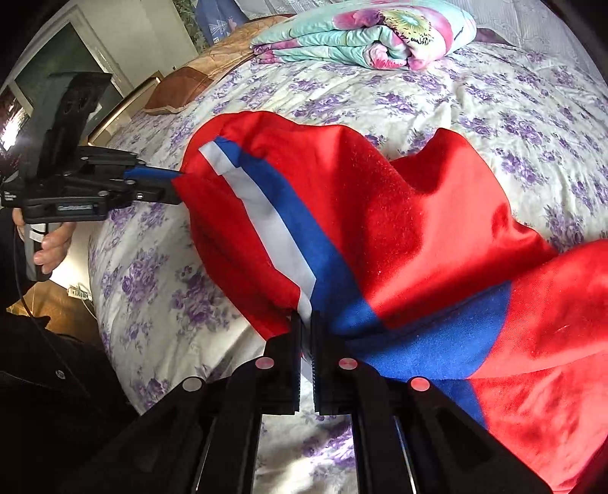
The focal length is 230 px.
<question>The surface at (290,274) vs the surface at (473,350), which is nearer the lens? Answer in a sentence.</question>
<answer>Measured from the camera, the closer of the surface at (290,274) and the surface at (473,350) is the surface at (473,350).</answer>
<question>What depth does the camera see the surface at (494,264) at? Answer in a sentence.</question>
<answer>Looking through the camera, the surface at (494,264) is about 111 millimetres away.</answer>
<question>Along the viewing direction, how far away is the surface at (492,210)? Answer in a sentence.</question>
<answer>Judging by eye, the surface at (492,210) is 114 millimetres from the camera.</answer>
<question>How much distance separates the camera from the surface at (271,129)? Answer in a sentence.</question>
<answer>The camera sees the surface at (271,129) at a depth of 168 millimetres.</answer>
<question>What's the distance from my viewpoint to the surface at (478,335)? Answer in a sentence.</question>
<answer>The surface at (478,335) is at a depth of 88 millimetres.</answer>
